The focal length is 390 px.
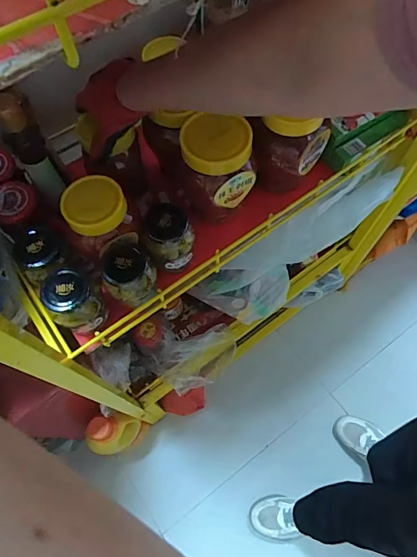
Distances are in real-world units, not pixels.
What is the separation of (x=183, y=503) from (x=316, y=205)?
2.892ft

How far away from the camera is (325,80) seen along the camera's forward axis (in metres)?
0.269

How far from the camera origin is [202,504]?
1.049m

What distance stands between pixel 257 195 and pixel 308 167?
0.090 metres

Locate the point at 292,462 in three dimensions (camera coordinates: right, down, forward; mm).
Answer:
(232, 510, 1079)

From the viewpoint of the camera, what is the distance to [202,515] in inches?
40.89

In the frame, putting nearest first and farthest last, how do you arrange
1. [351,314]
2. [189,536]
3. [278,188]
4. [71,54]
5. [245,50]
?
[71,54] → [245,50] → [278,188] → [189,536] → [351,314]

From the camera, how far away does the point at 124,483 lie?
3.474 ft

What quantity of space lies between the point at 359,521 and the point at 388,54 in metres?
0.794

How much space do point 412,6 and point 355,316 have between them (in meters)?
1.195

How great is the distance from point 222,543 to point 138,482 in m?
0.268

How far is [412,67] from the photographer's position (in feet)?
0.715

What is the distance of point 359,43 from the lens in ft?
0.769

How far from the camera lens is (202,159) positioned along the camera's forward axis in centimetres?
49.3

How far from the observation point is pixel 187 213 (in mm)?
625

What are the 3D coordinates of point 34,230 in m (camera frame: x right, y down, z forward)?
(-0.222, -0.062, 0.496)

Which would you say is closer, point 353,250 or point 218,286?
point 218,286

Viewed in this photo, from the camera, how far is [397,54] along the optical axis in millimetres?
218

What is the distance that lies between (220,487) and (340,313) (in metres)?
0.662

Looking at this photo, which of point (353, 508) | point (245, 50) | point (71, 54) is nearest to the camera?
point (71, 54)

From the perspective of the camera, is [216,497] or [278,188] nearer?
[278,188]

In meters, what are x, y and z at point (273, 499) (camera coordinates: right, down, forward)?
(0.172, 0.581, 1.022)

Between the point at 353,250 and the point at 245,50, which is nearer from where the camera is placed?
the point at 245,50
